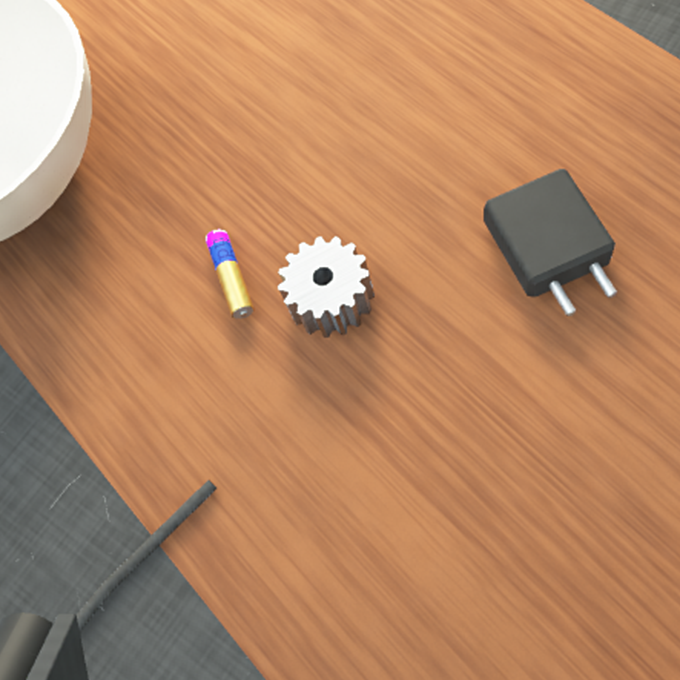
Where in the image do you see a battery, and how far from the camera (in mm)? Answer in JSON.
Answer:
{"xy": [229, 275], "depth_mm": 367}

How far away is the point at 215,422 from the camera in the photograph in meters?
0.35

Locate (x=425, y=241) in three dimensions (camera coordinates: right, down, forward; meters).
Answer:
(0.039, -0.045, 0.369)

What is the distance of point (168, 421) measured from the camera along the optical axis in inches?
13.92

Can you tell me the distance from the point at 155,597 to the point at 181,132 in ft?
0.76

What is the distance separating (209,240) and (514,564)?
0.20 m

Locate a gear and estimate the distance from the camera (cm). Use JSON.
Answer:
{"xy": [333, 298], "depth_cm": 34.1}

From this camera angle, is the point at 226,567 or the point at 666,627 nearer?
the point at 666,627

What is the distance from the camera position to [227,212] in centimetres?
39.4

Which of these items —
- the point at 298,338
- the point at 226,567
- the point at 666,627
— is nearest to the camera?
the point at 666,627

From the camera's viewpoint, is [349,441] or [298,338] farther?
[298,338]

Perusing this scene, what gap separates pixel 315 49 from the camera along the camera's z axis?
1.403 ft

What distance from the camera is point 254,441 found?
0.34m

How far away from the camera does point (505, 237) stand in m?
0.34

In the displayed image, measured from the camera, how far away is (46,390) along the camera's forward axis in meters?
0.37

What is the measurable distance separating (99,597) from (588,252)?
244mm

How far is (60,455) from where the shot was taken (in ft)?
1.17

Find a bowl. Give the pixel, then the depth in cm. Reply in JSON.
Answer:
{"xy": [2, 109], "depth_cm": 43.8}

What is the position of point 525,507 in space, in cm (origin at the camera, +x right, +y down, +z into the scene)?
(7.3, 6.6, 31.3)

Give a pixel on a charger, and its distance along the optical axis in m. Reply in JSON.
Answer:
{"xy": [550, 237], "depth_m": 0.340}

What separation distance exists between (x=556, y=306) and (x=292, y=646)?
0.18m
